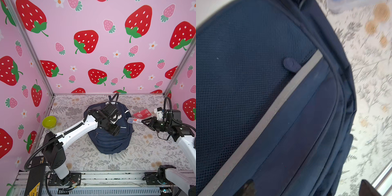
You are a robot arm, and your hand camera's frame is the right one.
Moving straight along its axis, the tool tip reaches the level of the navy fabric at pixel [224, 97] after 6 cm.
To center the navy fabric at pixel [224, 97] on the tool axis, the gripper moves 8 cm left and 4 cm up.
